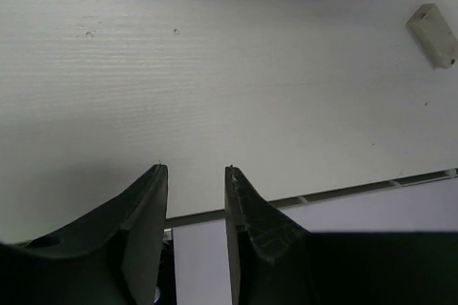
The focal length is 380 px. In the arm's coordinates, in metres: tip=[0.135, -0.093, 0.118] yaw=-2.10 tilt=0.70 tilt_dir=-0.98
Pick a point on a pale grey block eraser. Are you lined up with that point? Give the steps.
Pale grey block eraser: at (428, 26)
Going straight down, the gripper lands at: (144, 115)
Error right in the picture ~ 0.220 m
Error up in the picture ~ 0.058 m
Picture right, in the arm's axes = (cos(yaw), sin(yaw)) = (cos(-2.10), sin(-2.10)) = (-0.505, -0.863)
Picture up, in the arm's axes = (-sin(yaw), cos(yaw)) = (0.863, -0.505)
Move = error right * picture right + error up * picture up = 0.220 * (-0.505, -0.863) + 0.058 * (0.863, -0.505) = (-0.061, -0.219) m
New position = tip + move = (0.135, -0.093) + (-0.061, -0.219) = (0.074, -0.312) m
Length of the move = sqrt((-0.061)**2 + (-0.219)**2) = 0.227 m
Lined up (within 0.02 m)? 0.227 >= 0.02, so no
